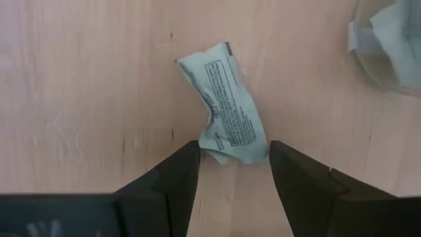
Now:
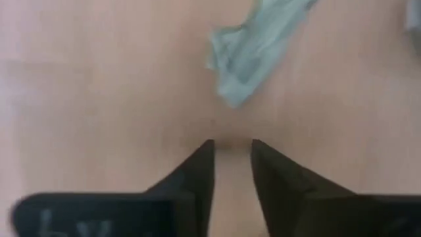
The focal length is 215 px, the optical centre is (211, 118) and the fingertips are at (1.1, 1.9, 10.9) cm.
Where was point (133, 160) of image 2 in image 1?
[84, 171]
